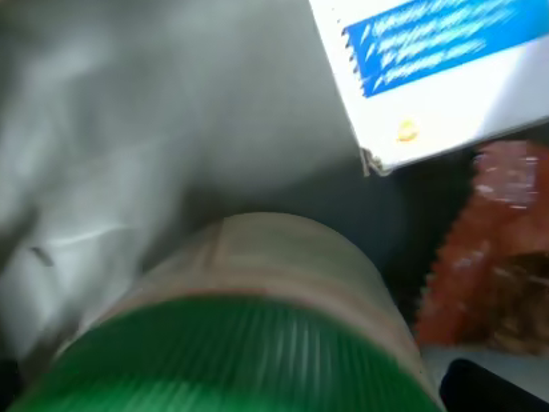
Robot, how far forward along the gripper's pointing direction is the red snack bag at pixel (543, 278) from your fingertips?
1.0 centimeters
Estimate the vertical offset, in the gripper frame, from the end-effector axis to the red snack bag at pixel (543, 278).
Up by 2.1 centimeters
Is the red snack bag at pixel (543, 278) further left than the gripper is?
No
